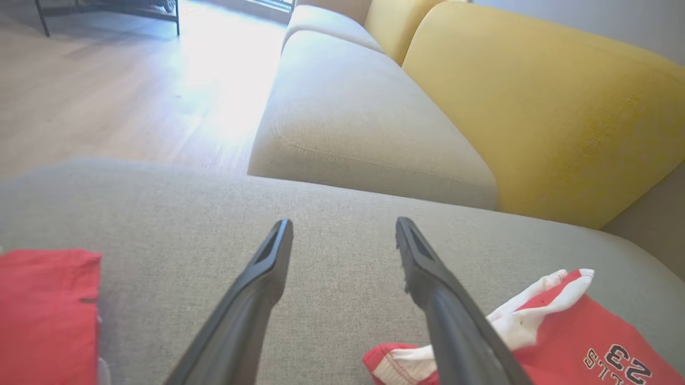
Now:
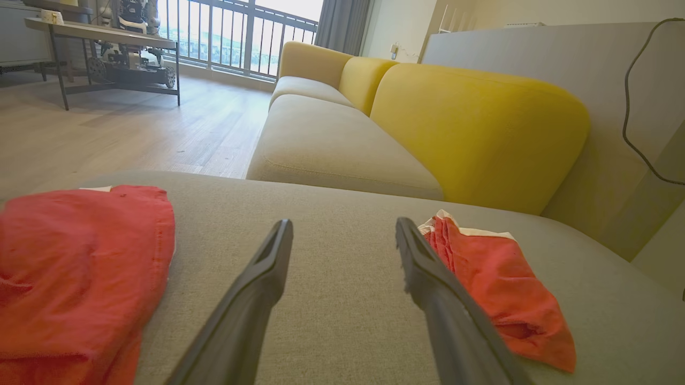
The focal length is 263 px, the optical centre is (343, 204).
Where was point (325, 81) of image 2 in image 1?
[349, 13]
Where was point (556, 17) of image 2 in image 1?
out of view
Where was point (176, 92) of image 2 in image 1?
[175, 18]
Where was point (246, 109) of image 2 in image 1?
[256, 43]
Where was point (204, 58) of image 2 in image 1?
out of view
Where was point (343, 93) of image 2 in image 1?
[371, 32]
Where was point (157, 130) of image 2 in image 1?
[151, 66]
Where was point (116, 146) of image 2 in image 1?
[102, 87]
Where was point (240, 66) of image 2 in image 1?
out of view
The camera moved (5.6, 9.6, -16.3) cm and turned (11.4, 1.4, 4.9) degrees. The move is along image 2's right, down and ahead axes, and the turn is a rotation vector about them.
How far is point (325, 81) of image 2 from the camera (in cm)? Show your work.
In image 1: (349, 13)
Lens distortion: small
Without the rotation = (349, 13) rotated by (-11.4, -1.4, -4.9) degrees = (330, 84)
Disparity in x = 330 - 325 = 5 px, too small to triangulate
Estimated depth ~ 274.9 cm
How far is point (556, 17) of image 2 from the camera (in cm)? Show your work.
In image 1: out of view, so can't triangulate
Estimated depth ~ 113.8 cm
